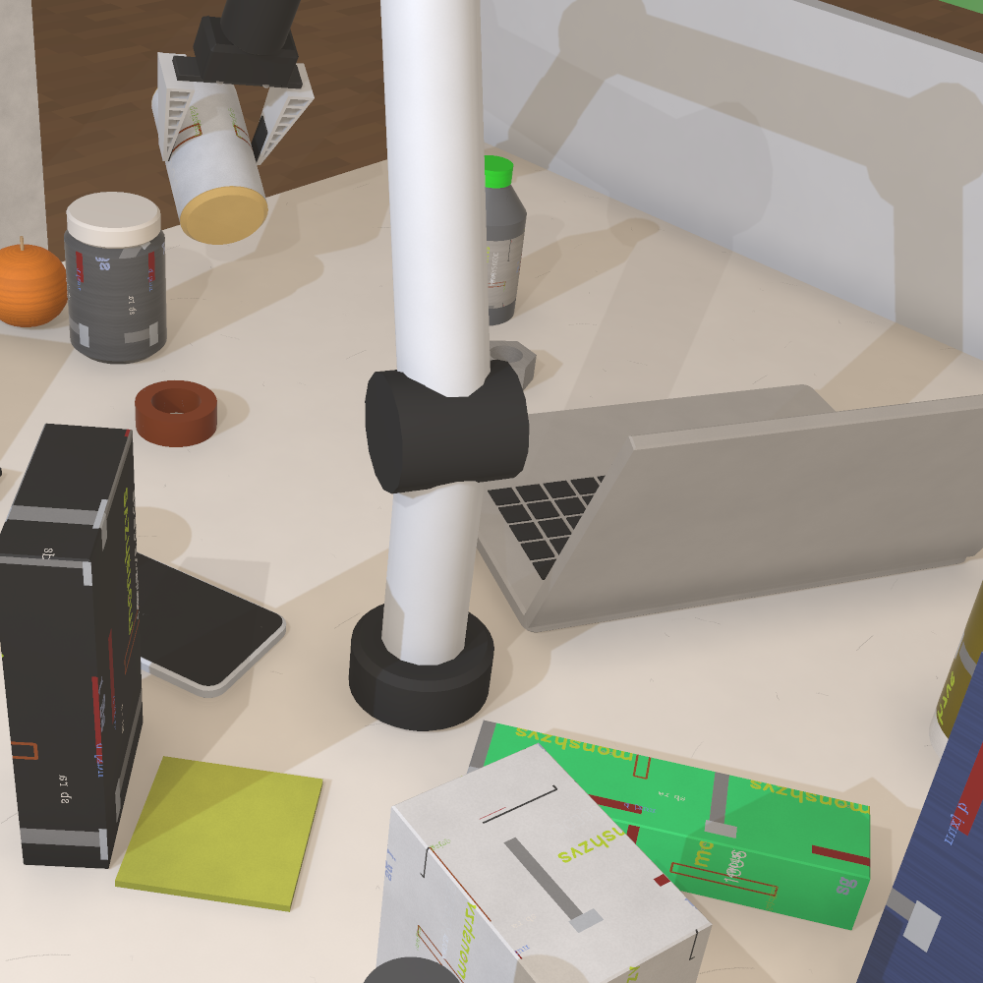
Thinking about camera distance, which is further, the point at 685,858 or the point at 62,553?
the point at 685,858

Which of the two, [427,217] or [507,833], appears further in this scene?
[427,217]

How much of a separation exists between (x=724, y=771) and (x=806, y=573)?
165 mm

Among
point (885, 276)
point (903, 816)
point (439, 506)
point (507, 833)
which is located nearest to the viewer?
point (507, 833)

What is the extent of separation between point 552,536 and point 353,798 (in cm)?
23.9

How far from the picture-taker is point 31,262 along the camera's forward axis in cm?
104.8

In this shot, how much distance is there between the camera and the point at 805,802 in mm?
718

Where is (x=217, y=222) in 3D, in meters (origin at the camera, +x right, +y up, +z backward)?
(-0.203, 0.200, -1.119)

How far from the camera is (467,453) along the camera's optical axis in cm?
69.4

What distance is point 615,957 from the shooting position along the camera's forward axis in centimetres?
48.0

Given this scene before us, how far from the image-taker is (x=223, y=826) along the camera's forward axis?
0.711 m

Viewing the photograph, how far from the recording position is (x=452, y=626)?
0.765 meters

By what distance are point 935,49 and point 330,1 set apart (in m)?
3.550

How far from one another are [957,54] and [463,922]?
0.848 metres

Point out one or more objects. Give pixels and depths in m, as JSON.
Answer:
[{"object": "box", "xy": [719, 827], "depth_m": 0.699}]

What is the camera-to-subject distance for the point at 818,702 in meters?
0.835

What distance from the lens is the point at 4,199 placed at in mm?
1975

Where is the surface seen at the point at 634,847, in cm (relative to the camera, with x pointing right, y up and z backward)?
(4.9, -12.3, -52.0)
